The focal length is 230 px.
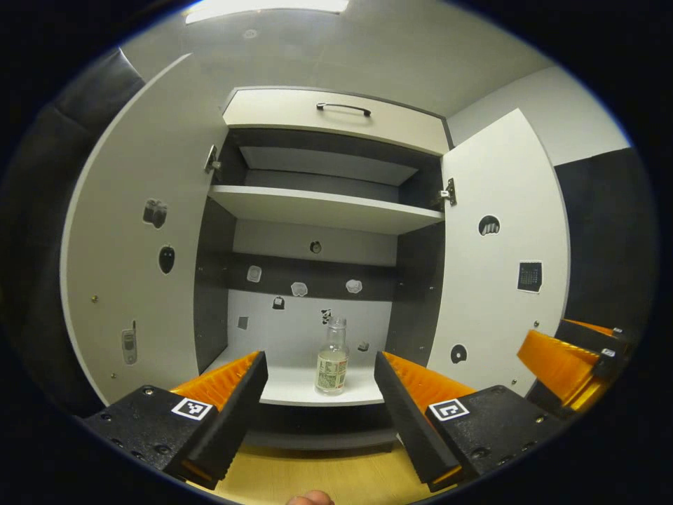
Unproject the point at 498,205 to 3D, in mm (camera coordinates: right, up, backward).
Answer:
(248, 82, -271)

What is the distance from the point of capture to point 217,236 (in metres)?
0.449

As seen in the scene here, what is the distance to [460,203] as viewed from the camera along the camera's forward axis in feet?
1.197

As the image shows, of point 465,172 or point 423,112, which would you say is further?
point 423,112

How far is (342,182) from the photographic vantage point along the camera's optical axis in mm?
618

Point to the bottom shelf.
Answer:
(296, 387)

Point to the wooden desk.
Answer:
(324, 477)

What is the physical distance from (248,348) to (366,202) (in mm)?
542

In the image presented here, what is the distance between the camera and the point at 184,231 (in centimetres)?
27.4

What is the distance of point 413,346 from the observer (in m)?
0.448

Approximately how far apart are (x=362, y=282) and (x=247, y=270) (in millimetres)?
320

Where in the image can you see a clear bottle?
(331, 356)

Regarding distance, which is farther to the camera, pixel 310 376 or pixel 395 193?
pixel 395 193

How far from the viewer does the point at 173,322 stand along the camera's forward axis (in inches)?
9.61

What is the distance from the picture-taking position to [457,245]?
1.200ft

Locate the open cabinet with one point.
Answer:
(324, 126)

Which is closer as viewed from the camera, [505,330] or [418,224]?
[505,330]

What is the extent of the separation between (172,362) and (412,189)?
662 mm

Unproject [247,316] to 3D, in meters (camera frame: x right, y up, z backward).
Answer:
(-0.246, -0.203, -0.563)

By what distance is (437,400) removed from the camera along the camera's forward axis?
77 millimetres

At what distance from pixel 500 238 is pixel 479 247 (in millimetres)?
47
